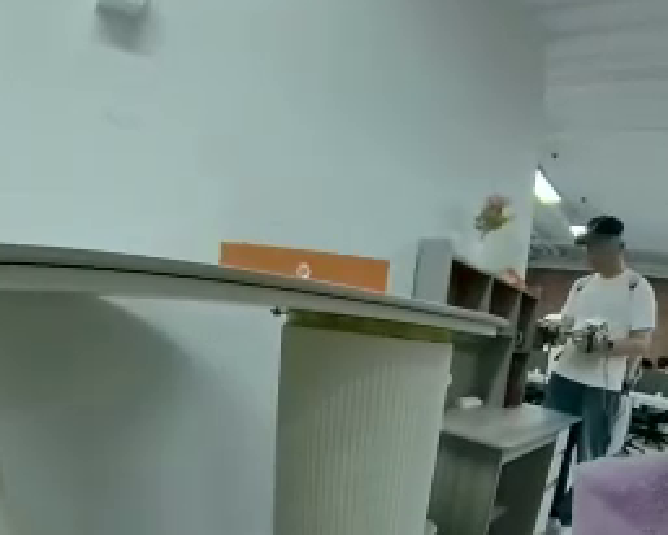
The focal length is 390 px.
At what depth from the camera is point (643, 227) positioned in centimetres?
422.1

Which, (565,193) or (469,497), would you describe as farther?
(565,193)

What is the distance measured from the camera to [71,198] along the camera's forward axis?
2.369 feet

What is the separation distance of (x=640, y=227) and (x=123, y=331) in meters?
5.453

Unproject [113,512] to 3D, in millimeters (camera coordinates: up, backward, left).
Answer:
(-462, -673, 487)

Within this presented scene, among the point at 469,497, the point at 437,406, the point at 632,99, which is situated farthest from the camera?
the point at 632,99

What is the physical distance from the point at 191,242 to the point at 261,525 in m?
0.735

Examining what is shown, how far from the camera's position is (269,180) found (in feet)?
3.320

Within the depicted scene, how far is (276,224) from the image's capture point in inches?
40.27

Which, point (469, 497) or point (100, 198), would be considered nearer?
point (100, 198)

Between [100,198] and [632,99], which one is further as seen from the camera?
[632,99]

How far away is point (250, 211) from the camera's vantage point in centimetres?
97.6

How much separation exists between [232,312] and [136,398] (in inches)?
11.04

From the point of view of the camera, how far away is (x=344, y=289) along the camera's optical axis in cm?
40.5

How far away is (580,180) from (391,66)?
3.426 m

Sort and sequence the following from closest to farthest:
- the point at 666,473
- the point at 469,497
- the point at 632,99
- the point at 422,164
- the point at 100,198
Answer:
the point at 666,473
the point at 100,198
the point at 469,497
the point at 422,164
the point at 632,99

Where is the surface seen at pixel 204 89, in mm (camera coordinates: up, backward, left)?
(399, -903, 282)

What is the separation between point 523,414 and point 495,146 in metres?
1.220

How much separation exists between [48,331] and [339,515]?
0.608 metres

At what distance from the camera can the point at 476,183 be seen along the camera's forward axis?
1658mm

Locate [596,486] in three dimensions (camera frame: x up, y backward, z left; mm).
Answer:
(-73, -106, -95)

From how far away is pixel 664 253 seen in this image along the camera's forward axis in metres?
4.529

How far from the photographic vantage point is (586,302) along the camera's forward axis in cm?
180.0
